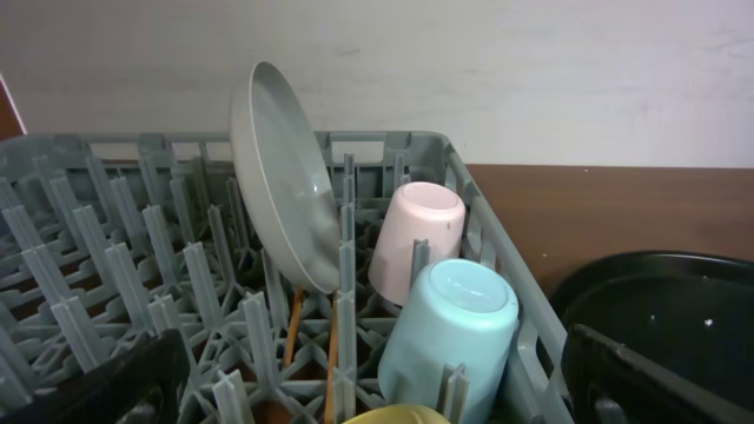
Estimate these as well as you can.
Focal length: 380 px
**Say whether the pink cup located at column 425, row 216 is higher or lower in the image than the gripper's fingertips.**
In the image, the pink cup located at column 425, row 216 appears higher than the gripper's fingertips.

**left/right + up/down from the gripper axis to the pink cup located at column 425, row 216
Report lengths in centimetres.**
Shift 3.6 cm to the right and 5.4 cm down.

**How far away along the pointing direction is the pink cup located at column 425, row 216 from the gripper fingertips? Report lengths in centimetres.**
The pink cup located at column 425, row 216: 18.0 cm.

